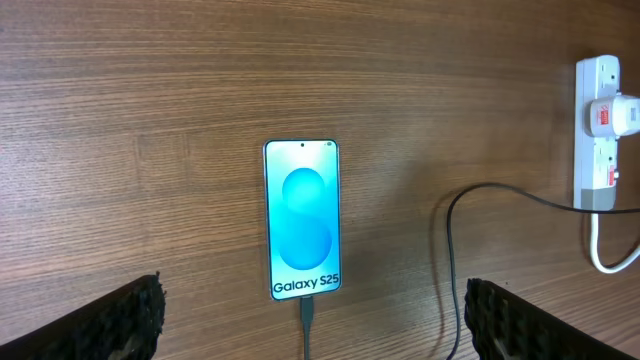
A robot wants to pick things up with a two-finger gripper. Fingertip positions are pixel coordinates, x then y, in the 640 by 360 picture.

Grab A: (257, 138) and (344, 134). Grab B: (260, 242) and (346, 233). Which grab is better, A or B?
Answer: B

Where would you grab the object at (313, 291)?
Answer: [[258, 230], [347, 230]]

